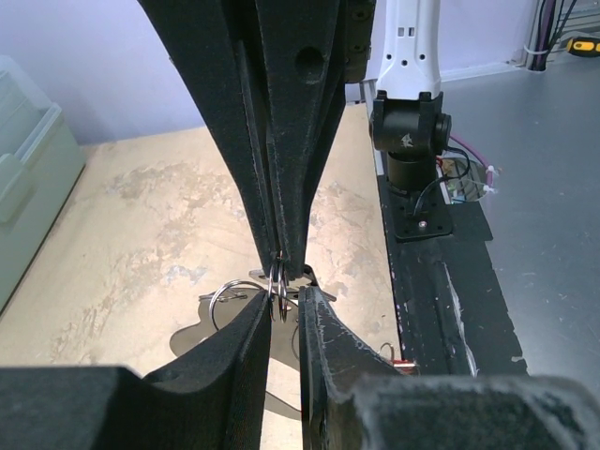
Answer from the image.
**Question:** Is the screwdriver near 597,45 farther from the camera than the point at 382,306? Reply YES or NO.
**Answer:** YES

